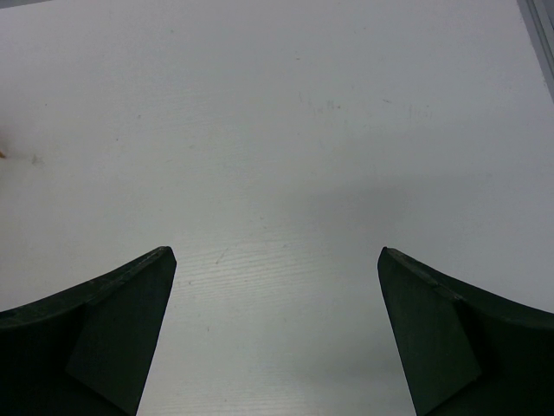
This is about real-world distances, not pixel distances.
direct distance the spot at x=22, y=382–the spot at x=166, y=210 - 33.2 cm
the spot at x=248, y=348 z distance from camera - 33.8 cm
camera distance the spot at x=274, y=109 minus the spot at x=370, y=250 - 5.7 cm
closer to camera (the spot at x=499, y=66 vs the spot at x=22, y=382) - The spot at x=22, y=382
